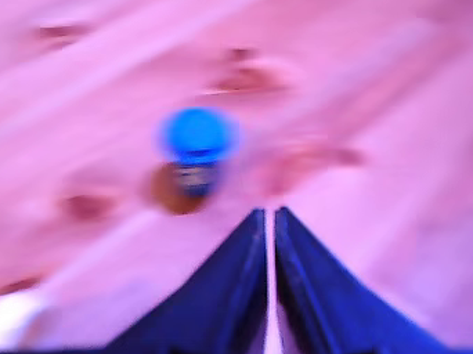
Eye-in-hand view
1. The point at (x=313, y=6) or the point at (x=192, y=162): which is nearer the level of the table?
The point at (x=313, y=6).
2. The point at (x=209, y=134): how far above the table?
About 4.2 centimeters.
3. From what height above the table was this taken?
About 27.4 centimeters.
